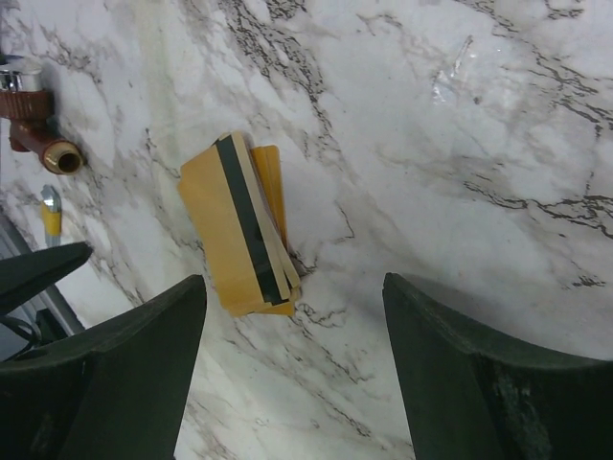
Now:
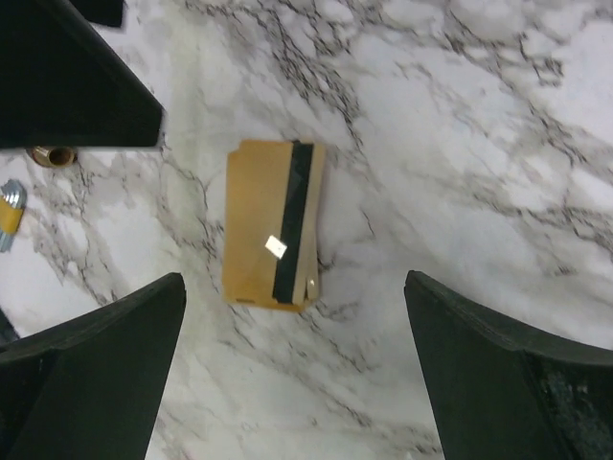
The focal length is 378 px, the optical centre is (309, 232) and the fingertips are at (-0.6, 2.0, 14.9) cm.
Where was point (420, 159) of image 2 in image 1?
[398, 140]
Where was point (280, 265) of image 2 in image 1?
[258, 270]
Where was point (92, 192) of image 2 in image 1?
[104, 193]
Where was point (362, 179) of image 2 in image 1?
[335, 169]
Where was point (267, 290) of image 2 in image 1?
[256, 294]
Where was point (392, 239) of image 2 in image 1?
[372, 238]
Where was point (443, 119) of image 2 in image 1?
[421, 85]
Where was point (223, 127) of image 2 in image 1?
[196, 119]
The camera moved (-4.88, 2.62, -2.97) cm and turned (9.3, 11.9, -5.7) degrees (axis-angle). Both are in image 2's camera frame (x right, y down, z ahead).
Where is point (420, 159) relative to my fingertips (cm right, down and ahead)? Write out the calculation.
Match in image 1: (398, 140)
Lens distortion: small
Without the rotation = (398, 140) rotated by (-9.3, -11.9, 5.7) degrees = (322, 210)
Shift in x = 322 - 420 = -98 px
Pixels from centre = 322 - 309 = 13 px
Depth = (focal length * move right - pixels from centre * move ahead) / shift = (378 * (-4.88) - 13 * (-2.97)) / (-98) = (-1844.64 - (-38.61)) / (-98) = -1806.03 / (-98) = 18.4 cm
Right of the camera = (x - centre x) * depth / focal length = (420 - 309) * 18.4 / 378 = 5.4 cm
Down from the camera = (y - centre y) * depth / focal length = (159 - 232) * 18.4 / 378 = -3.6 cm
Offset = (right, down, depth) - fingertips = (5.4, -3.6, 18.4) - (-0.6, 2.0, 14.9) = (6.0, -5.6, 3.5) cm
Would the fingertips close on that exact spot? no
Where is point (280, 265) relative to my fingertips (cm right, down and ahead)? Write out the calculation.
Match in image 1: (258, 270)
Lens distortion: small
Without the rotation = (258, 270) rotated by (-9.3, -11.9, 5.7) degrees = (164, 328)
Shift in x = 164 - 280 = -116 px
Pixels from centre = 164 - 309 = -145 px
Depth = (focal length * move right - pixels from centre * move ahead) / shift = (378 * (-4.88) - (-145) * (-2.97)) / (-116) = (-1844.64 - 430.65) / (-116) = -2275.29 / (-116) = 19.6 cm
Right of the camera = (x - centre x) * depth / focal length = (280 - 309) * 19.6 / 378 = -1.5 cm
Down from the camera = (y - centre y) * depth / focal length = (265 - 232) * 19.6 / 378 = 1.7 cm
Offset = (right, down, depth) - fingertips = (-1.5, 1.7, 19.6) - (-0.6, 2.0, 14.9) = (-0.9, -0.3, 4.7) cm
Would the fingertips close on that exact spot? no
